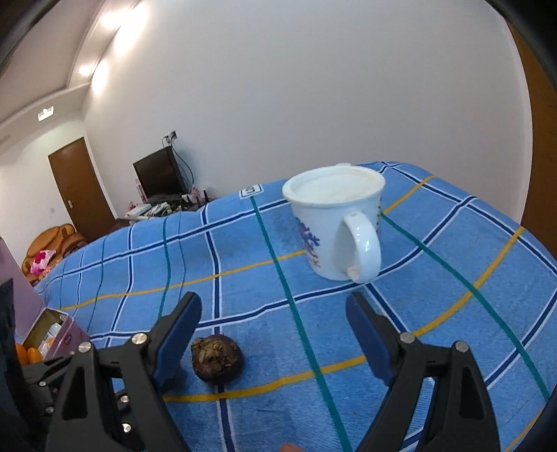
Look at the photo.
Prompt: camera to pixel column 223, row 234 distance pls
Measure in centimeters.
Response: 29.5 centimeters

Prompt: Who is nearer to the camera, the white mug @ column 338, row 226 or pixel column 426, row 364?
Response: pixel column 426, row 364

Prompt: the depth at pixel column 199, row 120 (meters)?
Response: 1.342 meters

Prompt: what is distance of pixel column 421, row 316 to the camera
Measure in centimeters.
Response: 14.1 centimeters

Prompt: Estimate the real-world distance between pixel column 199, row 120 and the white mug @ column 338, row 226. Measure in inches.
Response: 61.9 inches

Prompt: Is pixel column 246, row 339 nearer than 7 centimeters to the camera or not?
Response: no

